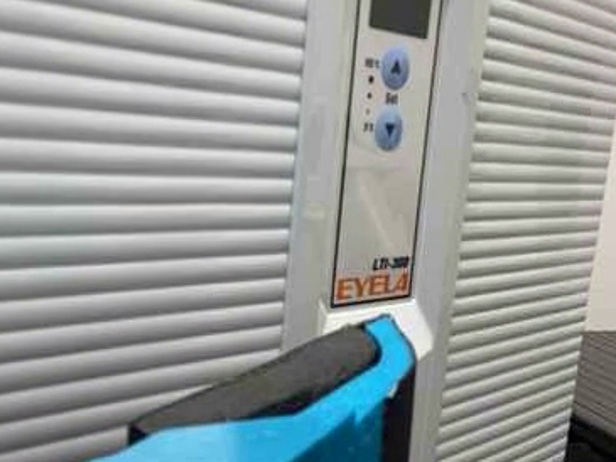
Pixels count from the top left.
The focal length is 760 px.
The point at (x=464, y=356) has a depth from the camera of 11.2 inches.
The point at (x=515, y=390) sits 12.4 inches from the camera.
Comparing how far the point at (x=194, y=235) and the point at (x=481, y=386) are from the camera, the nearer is the point at (x=194, y=235).
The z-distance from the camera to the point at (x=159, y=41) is 7.1 inches.
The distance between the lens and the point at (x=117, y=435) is 7.4 inches.
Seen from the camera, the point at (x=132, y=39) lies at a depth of 6.9 inches.
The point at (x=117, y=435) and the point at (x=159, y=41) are 3.9 inches apart.
